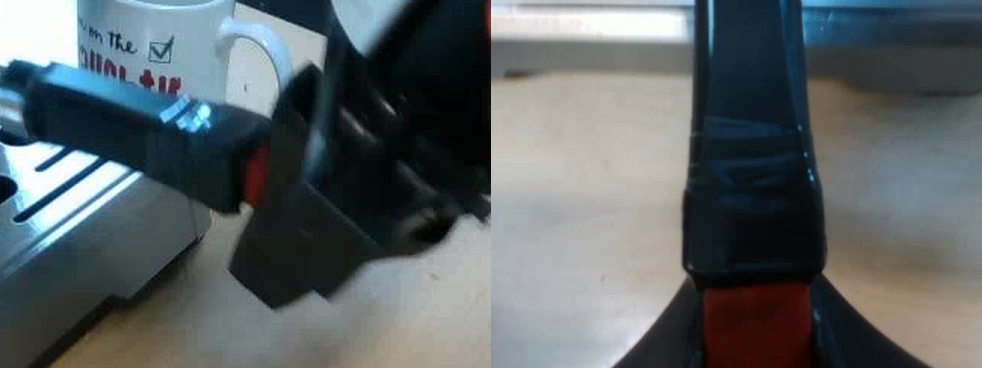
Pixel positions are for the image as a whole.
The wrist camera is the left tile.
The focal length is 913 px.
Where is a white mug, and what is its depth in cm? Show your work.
Location: (154, 17)
Edges: (77, 3), (280, 38)
Apparent size = √((280 − 77)² + (38 − 3)²) = 206 px
True size ≈ 10.2 cm
Distance from the camera = focal length × true size ÷ apparent size = 913 × 10.2 ÷ 206 = 45.2 cm
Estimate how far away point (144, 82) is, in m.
0.475
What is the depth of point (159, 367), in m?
0.400
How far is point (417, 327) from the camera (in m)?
0.450
